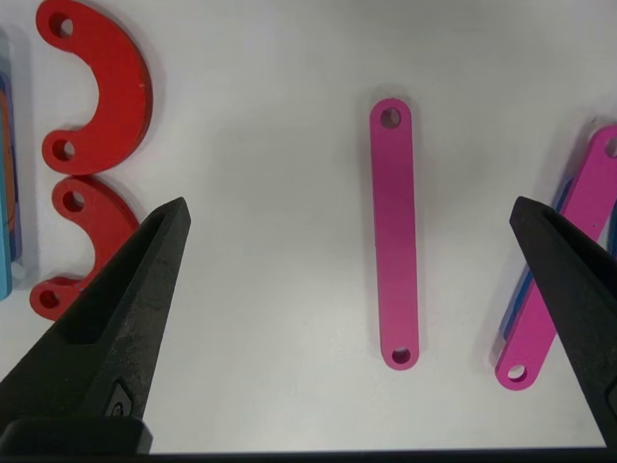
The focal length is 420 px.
Q1. what is distance between the single pink bar at [395, 235] and the red curves at [105, 97]
Answer in a sentence.
A1. The distance separating the single pink bar at [395, 235] and the red curves at [105, 97] is roughly 139mm.

Q2. Need depth of the red curves at [105, 97] from the camera. Answer in a sentence.
A2. The red curves at [105, 97] lie at roughly 176mm from the camera.

Q3. What distance separates the single pink bar at [395, 235] from the camera? Answer in a sentence.
A3. The single pink bar at [395, 235] appears at a camera distance of 189mm.

Q4. Camera-wise, the surface at [115, 335] or the surface at [339, 175], which is closer? Answer in a sentence.
A4. Between the surface at [115, 335] and the surface at [339, 175], the one closer to the camera is the surface at [115, 335].

Q5. Compare the depth of the surface at [368, 45] and the surface at [199, 373]. Which is farther? Answer in a sentence.
A5. Of the two, the surface at [368, 45] and the surface at [199, 373], the farther is the surface at [199, 373].

Q6. The surface at [396, 200] closer than 300mm to the lens? Reply YES or NO.
A6. YES

